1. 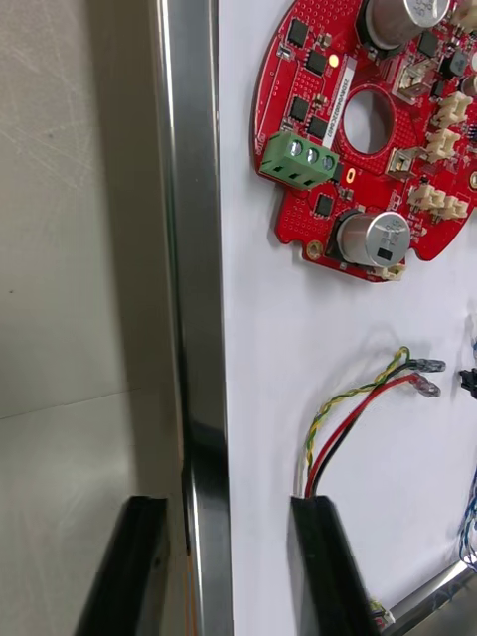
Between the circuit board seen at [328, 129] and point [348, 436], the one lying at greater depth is point [348, 436].
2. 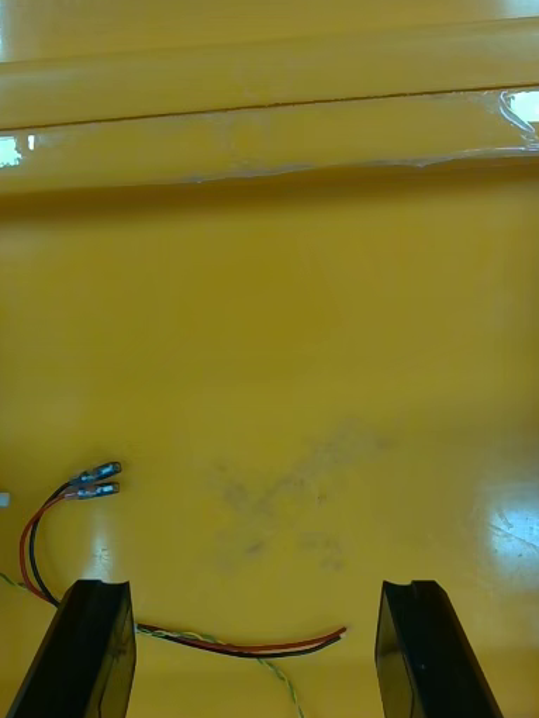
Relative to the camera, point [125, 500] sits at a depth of 9.5 inches.
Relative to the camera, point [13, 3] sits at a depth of 7.0 inches.
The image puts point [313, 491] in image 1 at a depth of 6.4 inches.
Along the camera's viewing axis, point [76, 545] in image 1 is 4.6 inches out.
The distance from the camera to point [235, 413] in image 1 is 5.3 inches.
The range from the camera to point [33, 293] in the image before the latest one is 3.7 inches.
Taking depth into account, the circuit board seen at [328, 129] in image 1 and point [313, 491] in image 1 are 5.4 inches apart.
